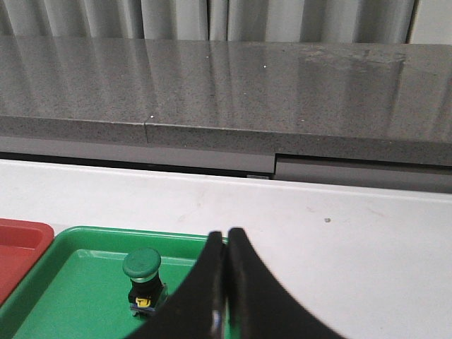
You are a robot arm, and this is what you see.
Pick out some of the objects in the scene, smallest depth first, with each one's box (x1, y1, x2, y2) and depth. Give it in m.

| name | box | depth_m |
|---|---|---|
| green tray | [0, 227, 207, 339] | 0.427 |
| red tray | [0, 218, 54, 305] | 0.481 |
| gray stone countertop | [0, 37, 452, 166] | 0.651 |

